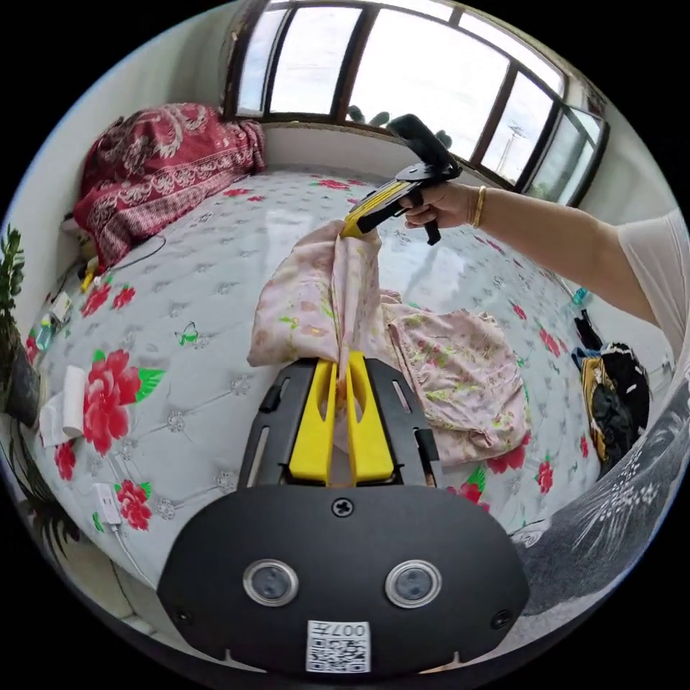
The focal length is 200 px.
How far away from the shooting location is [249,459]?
0.202ft

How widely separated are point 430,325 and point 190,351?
42.6 centimetres

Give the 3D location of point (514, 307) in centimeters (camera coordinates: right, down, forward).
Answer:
(58.9, -15.5, 56.3)

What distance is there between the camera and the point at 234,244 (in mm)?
449

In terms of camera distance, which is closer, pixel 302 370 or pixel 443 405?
pixel 302 370

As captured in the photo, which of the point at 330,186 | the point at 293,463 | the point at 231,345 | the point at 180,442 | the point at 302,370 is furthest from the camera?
the point at 330,186

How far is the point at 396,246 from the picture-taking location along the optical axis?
22.61 inches

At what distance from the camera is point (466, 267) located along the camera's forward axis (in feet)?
2.050

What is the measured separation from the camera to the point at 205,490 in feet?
0.587

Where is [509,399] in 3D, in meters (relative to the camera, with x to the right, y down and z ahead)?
(0.297, 0.089, 0.296)

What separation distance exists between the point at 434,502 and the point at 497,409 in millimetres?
332

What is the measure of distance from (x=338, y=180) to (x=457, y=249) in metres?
0.890

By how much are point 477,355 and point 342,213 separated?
2.263ft

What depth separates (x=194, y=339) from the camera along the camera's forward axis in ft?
0.930

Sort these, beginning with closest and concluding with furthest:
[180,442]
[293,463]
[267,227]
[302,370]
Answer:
[293,463] → [302,370] → [180,442] → [267,227]

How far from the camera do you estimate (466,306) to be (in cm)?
47.6

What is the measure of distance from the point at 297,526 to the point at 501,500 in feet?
1.262

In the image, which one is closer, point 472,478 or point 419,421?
point 419,421

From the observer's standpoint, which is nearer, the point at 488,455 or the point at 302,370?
the point at 302,370

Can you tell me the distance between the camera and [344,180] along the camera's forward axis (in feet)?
3.441

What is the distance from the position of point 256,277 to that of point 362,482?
0.438m

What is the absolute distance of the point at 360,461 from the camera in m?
0.065

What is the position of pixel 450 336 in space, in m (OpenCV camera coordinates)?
(0.194, -0.028, 0.358)
